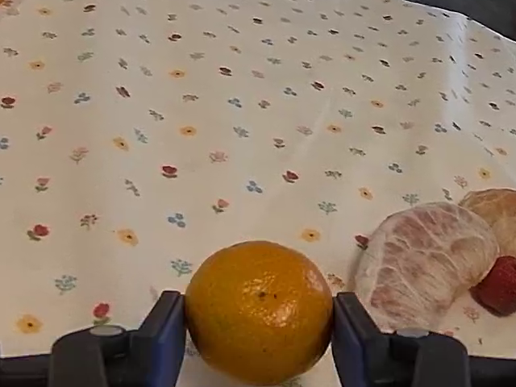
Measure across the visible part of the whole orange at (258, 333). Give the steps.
True size ≈ 3.7 cm
Edges: (258, 240), (258, 385)
Size in pixels = 385 - 240 = 145 px
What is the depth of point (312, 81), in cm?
34.7
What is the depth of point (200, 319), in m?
0.143
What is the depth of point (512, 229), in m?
0.263
